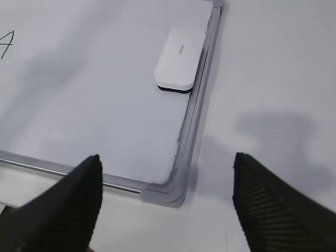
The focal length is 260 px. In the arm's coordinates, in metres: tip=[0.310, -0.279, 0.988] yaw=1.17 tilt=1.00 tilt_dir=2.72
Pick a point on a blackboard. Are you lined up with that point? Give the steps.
Blackboard: pixel (105, 126)
Spot straight below the gripper: (158, 236)
Gap right in the image ≈ -0.076 m
Gap up in the image ≈ 0.145 m
Image right, in the arm's axes = (cos(yaw), sin(yaw)) = (cos(1.17), sin(1.17)) = (0.390, 0.921)
Image up, in the arm's axes = (-sin(yaw), cos(yaw)) = (-0.921, 0.390)
Move = gap right × image right + gap up × image up = -0.076 × (0.390, 0.921) + 0.145 × (-0.921, 0.390) = (-0.163, -0.013) m
New position = tip + move = (0.310, -0.279) + (-0.163, -0.013) = (0.147, -0.292) m
Length of the move = √((-0.163)² + (-0.013)²) = 0.164 m
Lined up (within 0.02 m)? 0.164 ≥ 0.02, so no
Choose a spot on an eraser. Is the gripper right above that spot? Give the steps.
Eraser: pixel (179, 58)
Spot straight below the gripper: (158, 236)
Gap right in the image ≈ 0.032 m
Gap up in the image ≈ 0.248 m
Image right, in the arm's axes = (cos(yaw), sin(yaw)) = (cos(1.17), sin(1.17)) = (0.390, 0.921)
Image up, in the arm's axes = (-sin(yaw), cos(yaw)) = (-0.921, 0.390)
Move = gap right × image right + gap up × image up = 0.032 × (0.390, 0.921) + 0.248 × (-0.921, 0.390) = (-0.216, 0.126) m
New position = tip + move = (0.310, -0.279) + (-0.216, 0.126) = (0.094, -0.153) m
Length of the move = √((-0.216)² + 0.126²) = 0.250 m
Lined up (within 0.02 m)? 0.250 ≥ 0.02, so no
